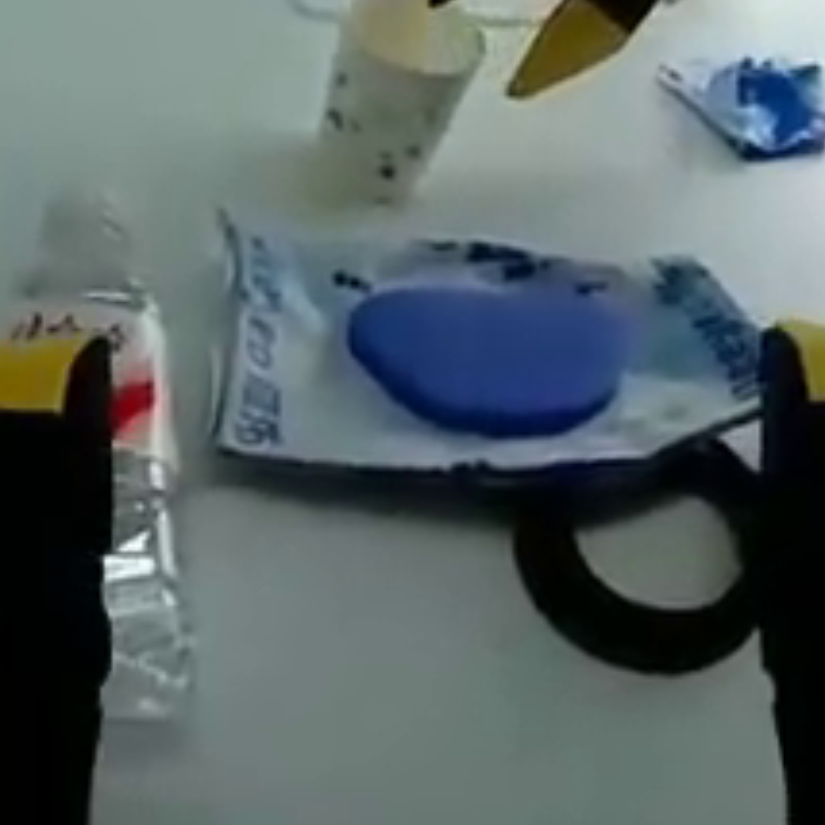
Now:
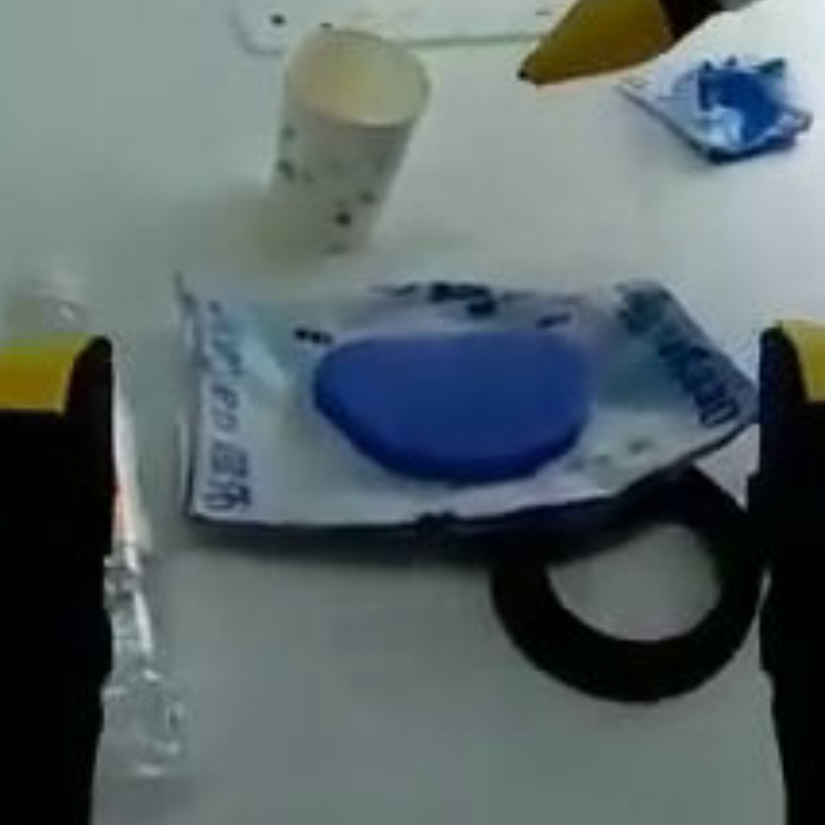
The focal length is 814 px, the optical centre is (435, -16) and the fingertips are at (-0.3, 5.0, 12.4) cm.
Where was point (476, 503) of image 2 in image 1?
[509, 455]
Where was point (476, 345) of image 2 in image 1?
[512, 305]
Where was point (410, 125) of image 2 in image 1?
[465, 81]
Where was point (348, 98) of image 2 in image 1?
[408, 48]
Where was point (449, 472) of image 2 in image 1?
[482, 424]
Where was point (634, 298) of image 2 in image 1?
[669, 272]
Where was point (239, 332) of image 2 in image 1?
[280, 271]
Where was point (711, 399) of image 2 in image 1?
[742, 372]
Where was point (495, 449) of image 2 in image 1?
[527, 407]
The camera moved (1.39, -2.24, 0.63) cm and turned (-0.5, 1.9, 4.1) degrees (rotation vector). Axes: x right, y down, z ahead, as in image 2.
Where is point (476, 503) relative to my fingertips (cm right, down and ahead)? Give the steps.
Match in image 1: (509, 455)
Lens distortion: too large to triangulate
Depth by eye ~ 22.8 cm
Right of the camera ~ 1.3 cm
Down from the camera ~ 17.1 cm
From the fingertips = (right, down, depth) - fingertips = (1.3, 17.1, 22.8) - (-0.3, 5.0, 12.4) = (1.6, 12.1, 10.4) cm
Between the fingers? no
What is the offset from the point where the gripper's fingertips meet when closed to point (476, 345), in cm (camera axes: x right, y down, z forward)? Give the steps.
Match in image 1: (512, 305)
Lens distortion: too large to triangulate
Depth by eye ~ 30.5 cm
Right of the camera ~ 1.6 cm
Down from the camera ~ 14.5 cm
From the fingertips = (right, down, depth) - fingertips = (1.6, 14.5, 30.5) - (-0.3, 5.0, 12.4) = (1.9, 9.5, 18.1) cm
Between the fingers? no
